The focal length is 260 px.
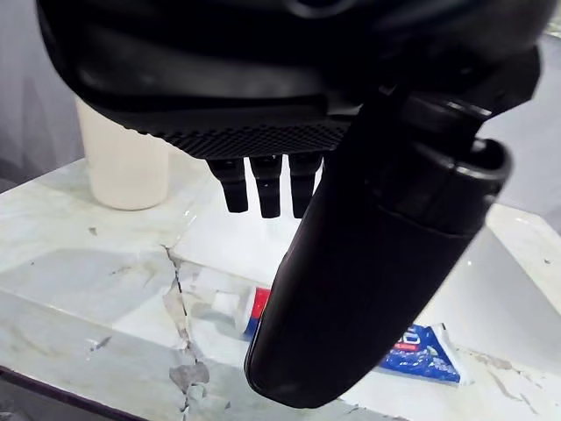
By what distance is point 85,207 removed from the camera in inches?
11.79

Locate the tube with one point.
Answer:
(421, 344)

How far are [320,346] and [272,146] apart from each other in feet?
0.193

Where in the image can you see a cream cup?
(128,166)

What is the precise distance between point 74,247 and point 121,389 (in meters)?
0.139

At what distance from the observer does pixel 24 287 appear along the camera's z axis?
21.2 cm

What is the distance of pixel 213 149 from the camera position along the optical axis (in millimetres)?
77

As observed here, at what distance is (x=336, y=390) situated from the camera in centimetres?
8.7

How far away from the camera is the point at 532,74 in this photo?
1.91 inches

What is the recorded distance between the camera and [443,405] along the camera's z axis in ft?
0.722

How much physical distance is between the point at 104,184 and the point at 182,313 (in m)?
0.156

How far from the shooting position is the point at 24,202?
0.284 meters

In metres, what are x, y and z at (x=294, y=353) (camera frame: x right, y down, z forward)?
(0.000, 0.039, 0.079)

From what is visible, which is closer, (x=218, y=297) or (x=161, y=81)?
(x=161, y=81)

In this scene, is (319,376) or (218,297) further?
(218,297)

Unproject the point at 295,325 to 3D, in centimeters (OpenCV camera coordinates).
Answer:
(0.0, 2.9, 7.5)

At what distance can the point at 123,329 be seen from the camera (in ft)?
0.673

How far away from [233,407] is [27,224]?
0.270 metres
